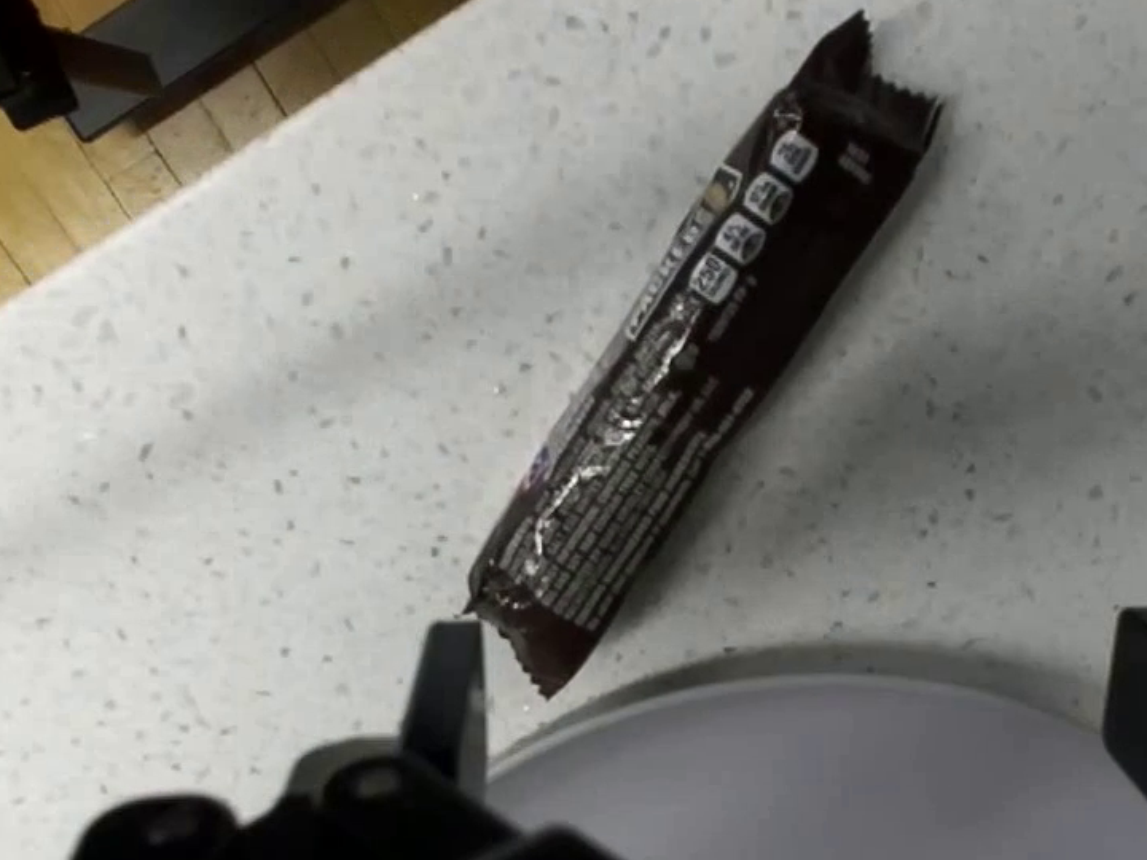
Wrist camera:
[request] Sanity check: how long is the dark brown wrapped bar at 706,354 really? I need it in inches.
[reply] About 5.2 inches, I think.
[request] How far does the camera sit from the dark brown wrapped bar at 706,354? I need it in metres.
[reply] Somewhere near 0.218 metres.
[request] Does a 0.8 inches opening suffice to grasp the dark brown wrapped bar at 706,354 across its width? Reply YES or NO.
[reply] NO
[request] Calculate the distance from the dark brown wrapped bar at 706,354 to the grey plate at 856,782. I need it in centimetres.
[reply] I get 11.3 centimetres.
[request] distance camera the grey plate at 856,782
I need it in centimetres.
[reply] 27.0 centimetres, roughly.
